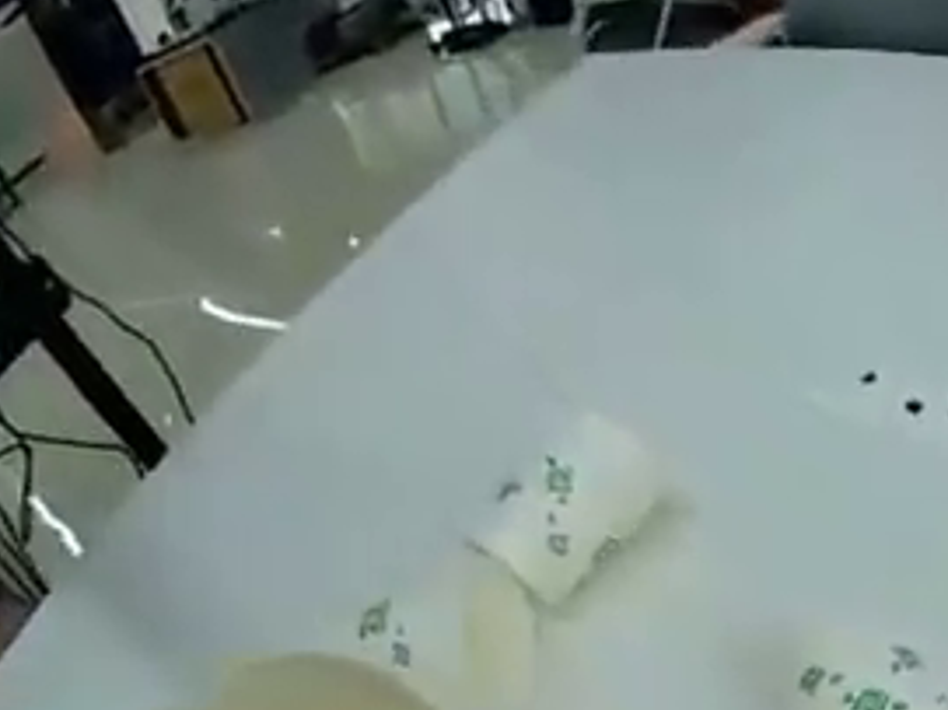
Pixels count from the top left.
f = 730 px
[request] Please work out how wide the paper cup @ [589, 491] is. Give it in millimeters.
[reply] 55 mm
[request] Estimate the camera's range to the paper cup @ [589, 491]. Give it in millimeters.
[reply] 324 mm
[request] How long is the paper cup @ [589, 491] at its longest point, in millimeters?
[reply] 83 mm
